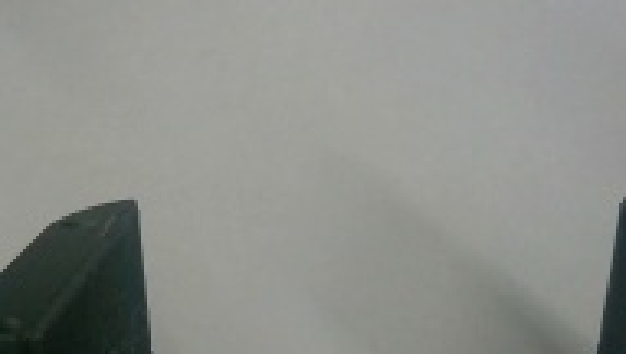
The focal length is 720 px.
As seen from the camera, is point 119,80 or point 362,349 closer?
point 362,349

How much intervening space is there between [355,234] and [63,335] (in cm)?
8.3

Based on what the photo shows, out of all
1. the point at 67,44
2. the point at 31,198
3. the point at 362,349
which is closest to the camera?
the point at 362,349

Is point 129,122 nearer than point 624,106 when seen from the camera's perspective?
No

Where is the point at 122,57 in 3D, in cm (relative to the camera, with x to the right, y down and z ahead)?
(-5.1, -3.2, 19.8)

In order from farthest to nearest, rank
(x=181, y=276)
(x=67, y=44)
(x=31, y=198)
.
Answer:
(x=67, y=44) > (x=31, y=198) > (x=181, y=276)

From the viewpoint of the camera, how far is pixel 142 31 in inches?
7.87

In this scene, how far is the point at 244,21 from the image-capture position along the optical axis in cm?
19.0

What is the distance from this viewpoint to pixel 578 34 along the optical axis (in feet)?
0.514

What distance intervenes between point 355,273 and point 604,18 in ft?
0.253

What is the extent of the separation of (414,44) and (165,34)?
0.069 m

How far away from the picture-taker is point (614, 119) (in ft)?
0.473

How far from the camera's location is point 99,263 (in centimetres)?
8.7

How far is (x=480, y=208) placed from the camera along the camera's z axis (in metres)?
0.144

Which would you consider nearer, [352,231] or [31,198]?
[352,231]

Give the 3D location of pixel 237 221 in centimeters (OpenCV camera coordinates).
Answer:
(-1.7, 1.0, 16.1)

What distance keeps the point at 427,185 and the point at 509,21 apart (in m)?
0.044

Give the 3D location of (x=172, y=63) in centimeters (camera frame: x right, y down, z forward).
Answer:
(-3.7, -2.9, 19.1)

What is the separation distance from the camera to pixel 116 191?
0.176 metres

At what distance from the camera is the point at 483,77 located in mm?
159

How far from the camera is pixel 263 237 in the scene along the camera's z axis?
0.514 feet

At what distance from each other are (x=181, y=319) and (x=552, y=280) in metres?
0.077

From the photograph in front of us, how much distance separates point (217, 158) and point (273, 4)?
0.149ft
